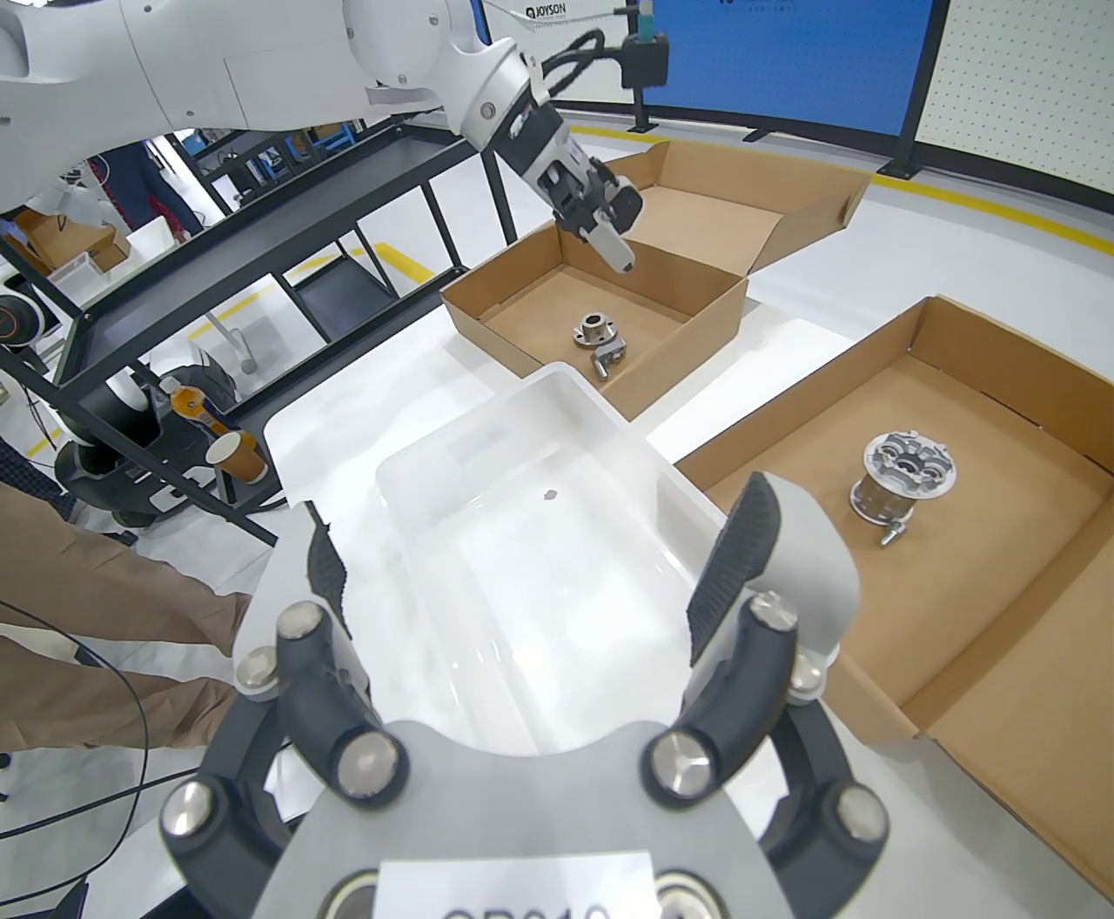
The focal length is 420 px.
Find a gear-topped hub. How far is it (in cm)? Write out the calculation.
Location: (906, 476)
Endpoints: (858, 514), (936, 441)
Size in pixels = √((936 − 858)² + (514 − 441)²) = 107 px
True size ≈ 7.6 cm
Distance = focal length × true size / size in pixels = 420 × 7.6 / 107 = 29.8 cm
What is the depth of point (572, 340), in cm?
52.5
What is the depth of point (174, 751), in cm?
103.2
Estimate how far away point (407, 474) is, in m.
0.379
